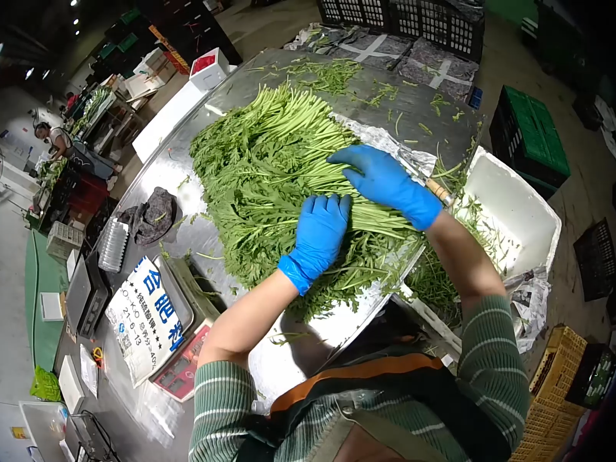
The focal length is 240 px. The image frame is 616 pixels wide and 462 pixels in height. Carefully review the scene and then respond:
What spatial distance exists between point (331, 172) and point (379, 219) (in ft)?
0.423

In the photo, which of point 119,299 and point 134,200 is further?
point 134,200

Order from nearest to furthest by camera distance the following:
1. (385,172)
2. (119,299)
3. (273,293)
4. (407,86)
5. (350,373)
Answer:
(350,373) < (385,172) < (273,293) < (119,299) < (407,86)

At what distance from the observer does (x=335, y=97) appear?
28.22 inches

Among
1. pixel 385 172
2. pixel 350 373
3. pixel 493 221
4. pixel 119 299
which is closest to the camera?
pixel 350 373

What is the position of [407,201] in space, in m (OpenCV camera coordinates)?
(0.126, -0.037, 0.279)

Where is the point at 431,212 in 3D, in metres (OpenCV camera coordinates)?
(0.159, -0.024, 0.272)

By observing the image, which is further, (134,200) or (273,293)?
(134,200)

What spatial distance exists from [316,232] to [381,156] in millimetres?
146

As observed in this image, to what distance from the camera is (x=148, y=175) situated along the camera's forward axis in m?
0.892

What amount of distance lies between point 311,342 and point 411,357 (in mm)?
294

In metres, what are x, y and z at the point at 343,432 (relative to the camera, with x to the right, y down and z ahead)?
(0.042, 0.195, 0.167)

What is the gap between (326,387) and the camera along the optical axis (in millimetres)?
217

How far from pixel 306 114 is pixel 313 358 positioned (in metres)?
0.538

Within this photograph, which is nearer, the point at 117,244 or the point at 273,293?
the point at 273,293

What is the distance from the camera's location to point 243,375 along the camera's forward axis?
0.246 meters

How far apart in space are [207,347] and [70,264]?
3.569 meters

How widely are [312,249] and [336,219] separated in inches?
2.33

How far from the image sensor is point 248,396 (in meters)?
0.222

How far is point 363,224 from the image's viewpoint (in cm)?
39.6

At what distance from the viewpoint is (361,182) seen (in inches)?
11.98

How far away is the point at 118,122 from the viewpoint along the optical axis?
7.274ft

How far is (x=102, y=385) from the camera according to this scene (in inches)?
22.94
